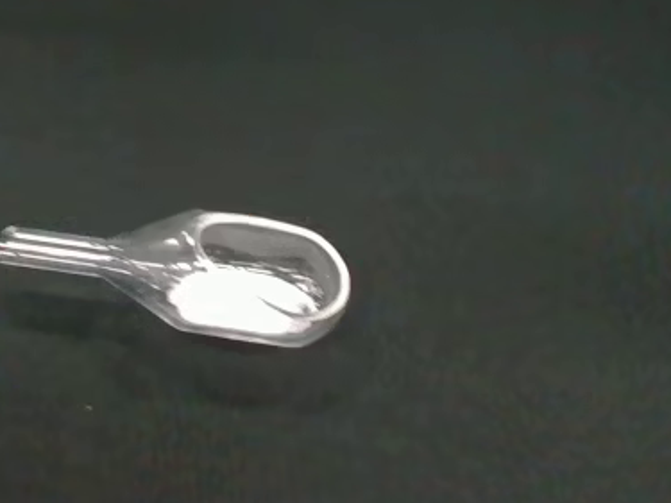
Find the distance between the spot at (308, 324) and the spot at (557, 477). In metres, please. About 0.079 m.
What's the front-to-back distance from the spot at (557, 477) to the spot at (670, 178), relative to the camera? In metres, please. About 0.076 m.
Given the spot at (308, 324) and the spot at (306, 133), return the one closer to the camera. The spot at (308, 324).
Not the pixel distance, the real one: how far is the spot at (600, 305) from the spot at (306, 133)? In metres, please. About 0.114 m.
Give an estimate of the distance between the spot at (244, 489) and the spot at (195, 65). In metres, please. About 0.176 m.
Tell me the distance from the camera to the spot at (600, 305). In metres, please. About 0.332 m.
